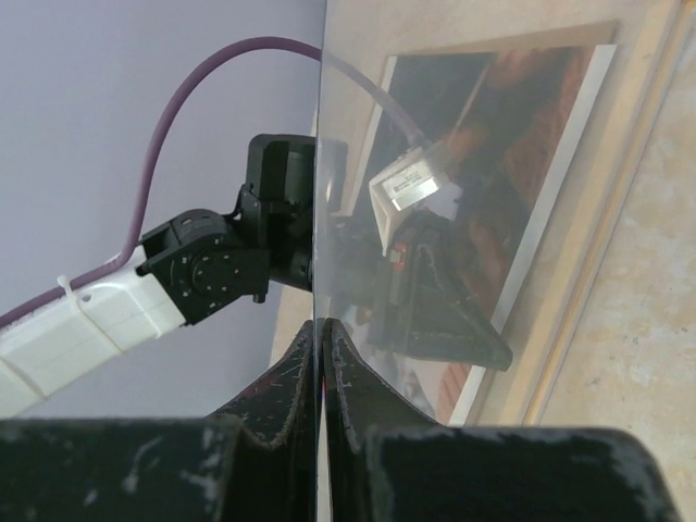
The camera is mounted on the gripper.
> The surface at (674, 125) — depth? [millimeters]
roughly 301 mm
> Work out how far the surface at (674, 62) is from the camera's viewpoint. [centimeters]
roughly 30.6 cm
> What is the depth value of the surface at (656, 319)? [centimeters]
roughly 29.3 cm
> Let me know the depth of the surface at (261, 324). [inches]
roughly 31.7 in
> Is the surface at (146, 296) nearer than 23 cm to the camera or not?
no
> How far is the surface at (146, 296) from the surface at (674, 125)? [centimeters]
roughly 36.1 cm
